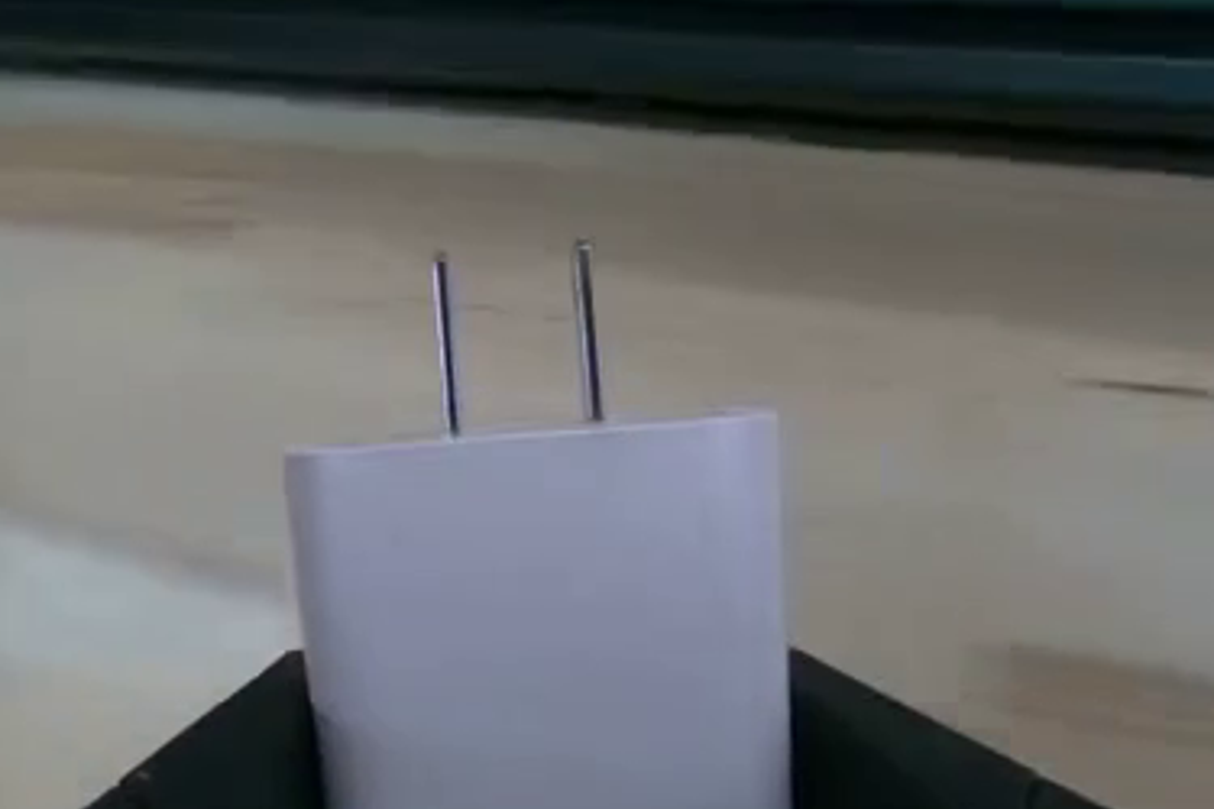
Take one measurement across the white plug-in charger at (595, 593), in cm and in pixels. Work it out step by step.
Actual size ≈ 3.8 cm
Edge pixels: (303, 611), (781, 583)
Apparent size = √((781 − 303)² + (611 − 583)²) = 479 px
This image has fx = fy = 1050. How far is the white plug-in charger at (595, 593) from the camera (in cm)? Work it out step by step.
Distance from the camera = focal length × actual size / apparent size = 1050 × 3.8 / 479 = 8.3 cm
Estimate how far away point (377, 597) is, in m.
0.081
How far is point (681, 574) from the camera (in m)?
0.082
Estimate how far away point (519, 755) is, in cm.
8.1
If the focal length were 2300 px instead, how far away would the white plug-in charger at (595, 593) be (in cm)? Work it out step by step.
Distance from the camera = focal length × actual size / apparent size = 2300 × 3.8 / 479 = 18.2 cm
